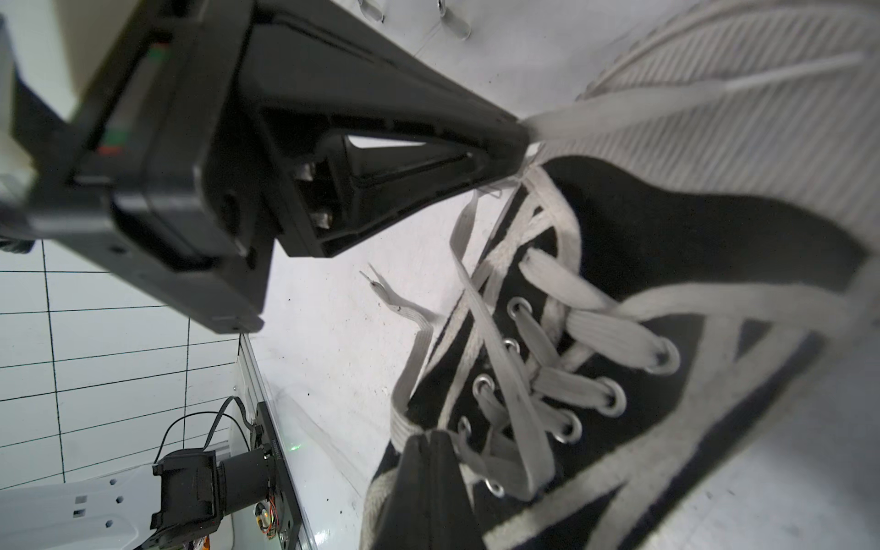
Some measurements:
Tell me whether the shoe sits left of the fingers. Nope
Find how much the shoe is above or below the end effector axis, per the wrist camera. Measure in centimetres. Looking through the wrist camera, the vertical separation between the gripper's forward line and the shoe is 5.3 cm up.
